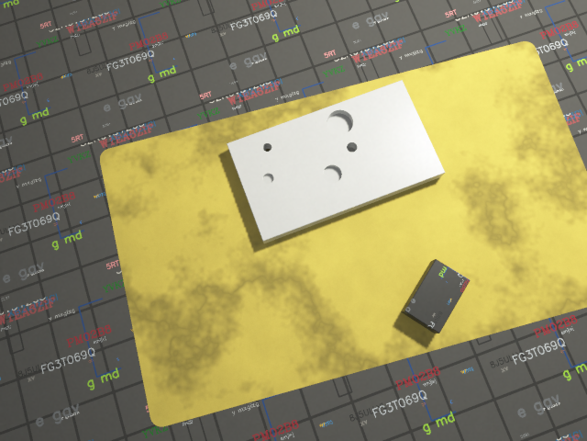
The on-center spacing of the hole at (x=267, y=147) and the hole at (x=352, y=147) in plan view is 4 in.
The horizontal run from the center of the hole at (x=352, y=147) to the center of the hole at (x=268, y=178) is 4 in.
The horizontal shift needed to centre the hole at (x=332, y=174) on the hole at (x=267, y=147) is 3 in.
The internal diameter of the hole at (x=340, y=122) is 1 in.
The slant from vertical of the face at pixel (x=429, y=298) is 90°.
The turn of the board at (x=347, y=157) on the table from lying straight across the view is 21°.
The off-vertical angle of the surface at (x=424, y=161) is 90°.
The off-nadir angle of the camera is 12°.
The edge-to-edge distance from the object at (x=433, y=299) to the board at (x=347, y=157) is 3 in.
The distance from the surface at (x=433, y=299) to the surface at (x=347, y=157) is 7 in.
